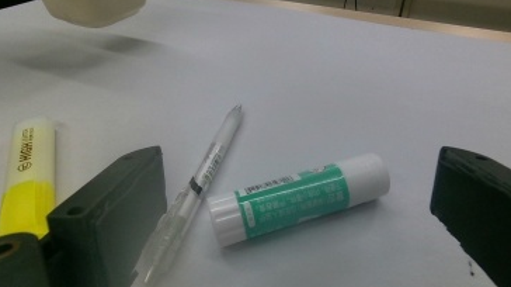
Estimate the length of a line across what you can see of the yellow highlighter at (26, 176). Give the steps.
Physical span ~ 2.7 cm
Endpoints: (7, 174), (53, 181)
Span in pixels = sqrt((53 - 7)**2 + (181 - 174)**2) = 47 px
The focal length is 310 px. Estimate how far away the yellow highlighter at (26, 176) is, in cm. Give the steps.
Depth = focal length * physical span / span in pixels = 310 * 2.7 / 47 = 17.8 cm
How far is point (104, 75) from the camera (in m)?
0.301
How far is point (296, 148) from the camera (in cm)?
21.2
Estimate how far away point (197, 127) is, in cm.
23.2
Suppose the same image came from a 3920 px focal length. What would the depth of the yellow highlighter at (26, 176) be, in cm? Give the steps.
Depth = focal length * physical span / span in pixels = 3920 * 2.7 / 47 = 225.2 cm
